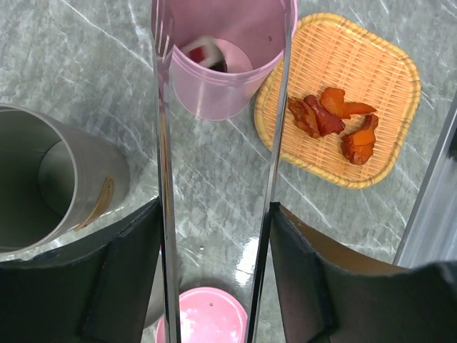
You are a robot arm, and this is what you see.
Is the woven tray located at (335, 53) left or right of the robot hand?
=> right
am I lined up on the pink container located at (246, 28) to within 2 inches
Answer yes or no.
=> yes
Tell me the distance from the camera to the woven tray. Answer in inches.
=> 14.4 inches
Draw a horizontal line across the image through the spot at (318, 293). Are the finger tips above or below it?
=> above
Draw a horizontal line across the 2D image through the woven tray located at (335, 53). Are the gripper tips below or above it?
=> below
